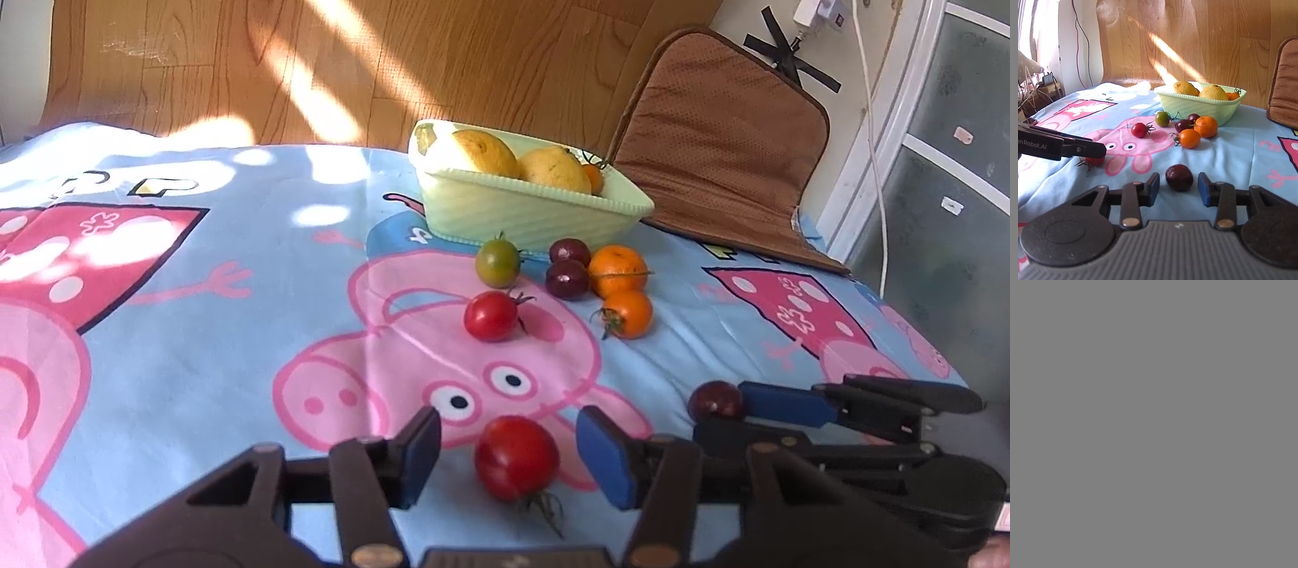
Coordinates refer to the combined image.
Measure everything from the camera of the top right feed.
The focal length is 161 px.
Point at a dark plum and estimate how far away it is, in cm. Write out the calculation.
Pixel: (1179, 177)
Edge pixels: (1167, 183), (1191, 173)
Apparent span = sqrt((1191 - 1167)^2 + (183 - 173)^2) = 26 px
Actual span ≈ 2.4 cm
Depth = focal length * actual span / apparent span = 161 * 2.4 / 26 = 14.9 cm
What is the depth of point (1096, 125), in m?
0.303
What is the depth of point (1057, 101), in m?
0.461
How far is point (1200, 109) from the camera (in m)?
0.278
